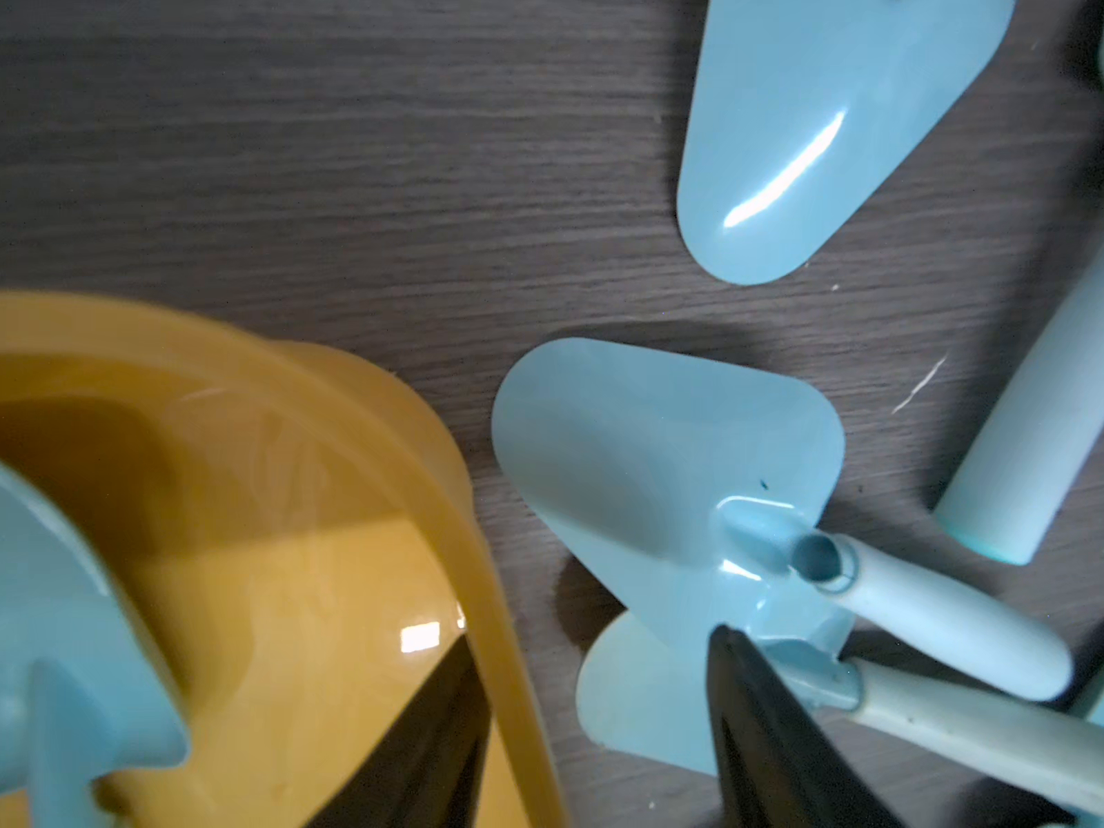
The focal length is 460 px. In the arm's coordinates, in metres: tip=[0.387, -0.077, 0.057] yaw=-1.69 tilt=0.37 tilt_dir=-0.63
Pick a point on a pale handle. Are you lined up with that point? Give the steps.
Pale handle: at (1070, 760)
Spot straight below the gripper: (567, 567)
Error right in the picture: about 0.155 m
Error up in the picture: about -0.063 m
Picture right, in the arm's axes = (cos(yaw), sin(yaw)) = (cos(-1.69), sin(-1.69)) = (-0.119, -0.993)
Picture up, in the arm's axes = (-sin(yaw), cos(yaw)) = (0.993, -0.119)
Move = error right * picture right + error up * picture up = 0.155 * (-0.119, -0.993) + (-0.063) * (0.993, -0.119) = (-0.081, -0.146) m
New position = tip + move = (0.387, -0.077) + (-0.081, -0.146) = (0.306, -0.223) m
Distance to move = sqrt((-0.081)^2 + (-0.146)^2) = 0.167 m
Lined up (within 0.02 m)? 0.167 >= 0.02, so no
